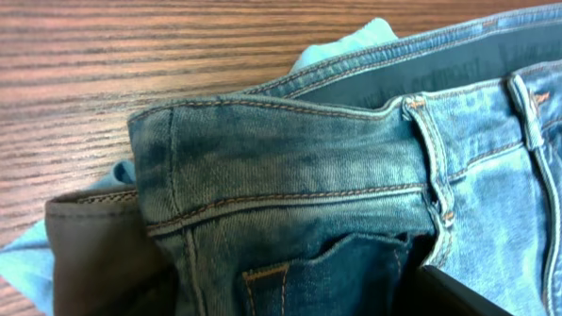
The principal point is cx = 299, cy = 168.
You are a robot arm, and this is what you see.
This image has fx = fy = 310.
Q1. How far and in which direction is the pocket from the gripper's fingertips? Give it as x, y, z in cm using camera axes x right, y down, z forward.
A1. (0.7, 0.3, -0.6)

